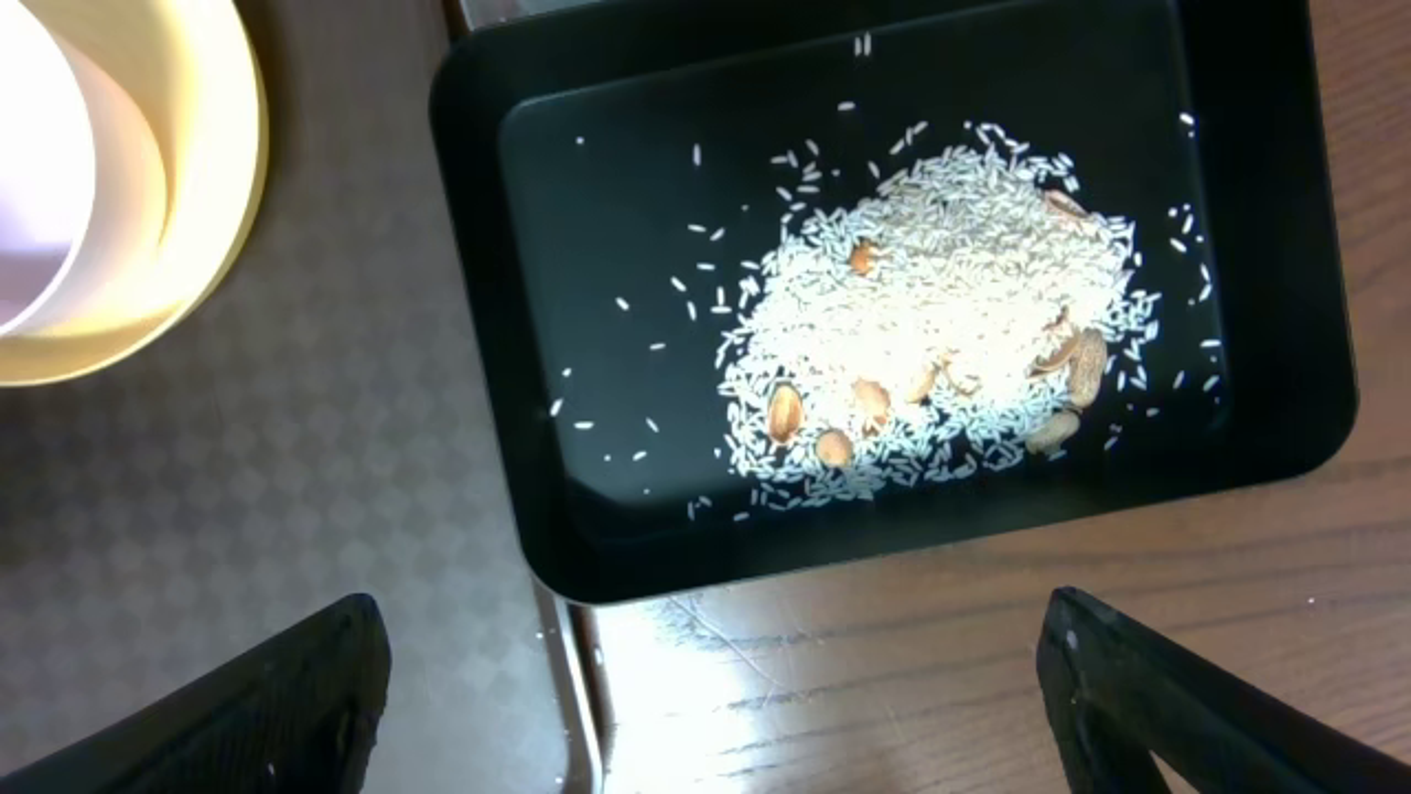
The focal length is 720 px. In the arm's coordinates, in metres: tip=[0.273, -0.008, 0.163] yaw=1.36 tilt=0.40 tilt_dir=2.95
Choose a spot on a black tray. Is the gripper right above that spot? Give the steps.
Black tray: at (649, 78)
Going straight down, the gripper lands at: (705, 472)
Offset right in the image ≈ -0.021 m
Offset up in the image ≈ 0.143 m
Image right, in the arm's axes = (cos(yaw), sin(yaw)) = (cos(1.36), sin(1.36)) = (0.209, 0.978)
Image up, in the arm's axes = (-sin(yaw), cos(yaw)) = (-0.978, 0.209)
Move = offset right × image right + offset up × image up = -0.021 × (0.209, 0.978) + 0.143 × (-0.978, 0.209) = (-0.144, 0.009) m
Target = tip + move = (0.273, -0.008) + (-0.144, 0.009) = (0.129, 0.001) m
Length of the move = √((-0.144)² + 0.009²) = 0.144 m
Lined up (within 0.02 m)? 0.144 ≥ 0.02, so no
